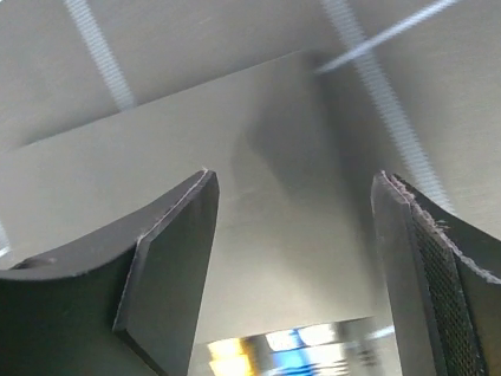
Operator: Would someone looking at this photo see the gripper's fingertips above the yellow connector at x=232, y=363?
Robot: Yes.
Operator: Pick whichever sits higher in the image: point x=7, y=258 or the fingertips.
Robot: In the image, the fingertips appear higher than point x=7, y=258.
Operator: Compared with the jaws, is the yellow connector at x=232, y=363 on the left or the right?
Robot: Looks like left.
